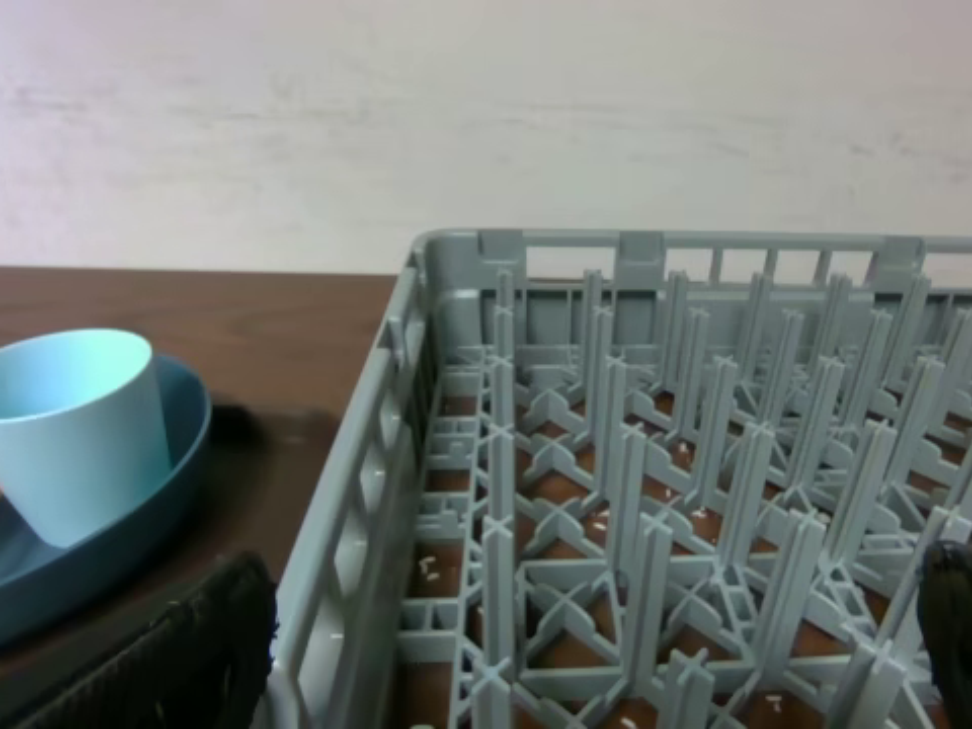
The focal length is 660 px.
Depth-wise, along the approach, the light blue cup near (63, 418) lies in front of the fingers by 15.5 cm.
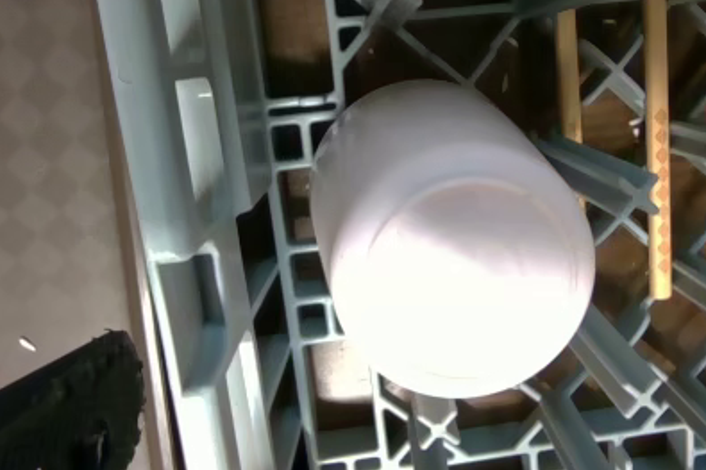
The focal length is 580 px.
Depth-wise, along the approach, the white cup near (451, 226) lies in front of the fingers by 3.0 cm.
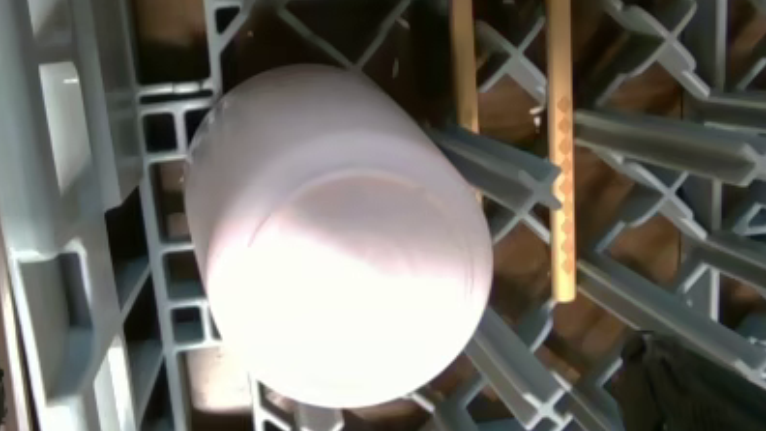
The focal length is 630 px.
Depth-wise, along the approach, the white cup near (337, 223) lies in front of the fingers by 3.0 cm.
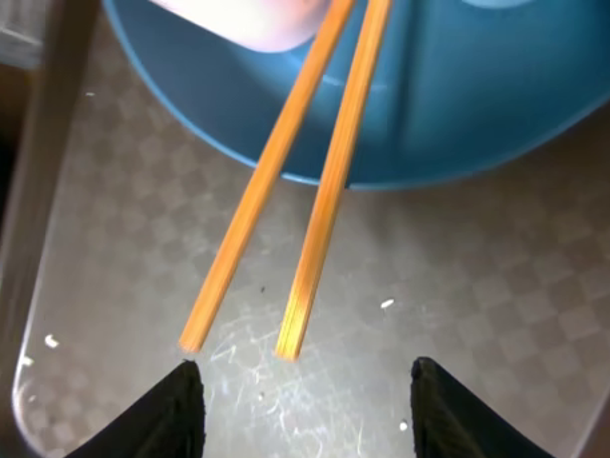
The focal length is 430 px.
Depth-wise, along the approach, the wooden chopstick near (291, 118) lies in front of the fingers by 7.3 cm.
